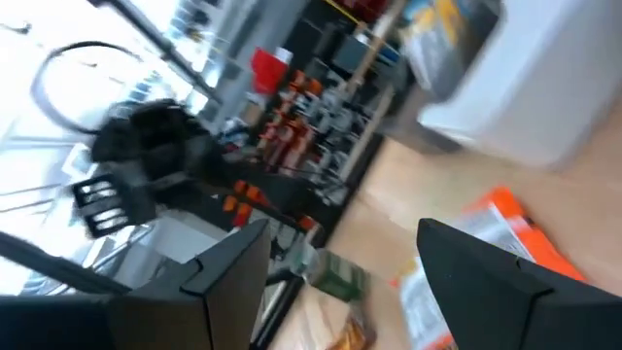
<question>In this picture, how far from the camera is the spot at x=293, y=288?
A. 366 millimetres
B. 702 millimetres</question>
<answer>B</answer>
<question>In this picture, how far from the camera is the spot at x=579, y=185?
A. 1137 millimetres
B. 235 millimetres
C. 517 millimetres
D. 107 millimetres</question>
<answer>B</answer>
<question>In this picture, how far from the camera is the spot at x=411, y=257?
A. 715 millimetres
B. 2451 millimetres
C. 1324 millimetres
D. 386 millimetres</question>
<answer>D</answer>
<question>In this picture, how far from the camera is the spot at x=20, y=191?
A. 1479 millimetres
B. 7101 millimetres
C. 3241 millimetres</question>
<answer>C</answer>
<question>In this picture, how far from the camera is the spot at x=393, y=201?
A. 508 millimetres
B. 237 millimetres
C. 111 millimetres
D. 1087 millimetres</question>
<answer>A</answer>
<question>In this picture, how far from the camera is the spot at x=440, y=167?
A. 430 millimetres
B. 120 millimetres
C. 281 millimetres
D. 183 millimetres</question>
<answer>A</answer>
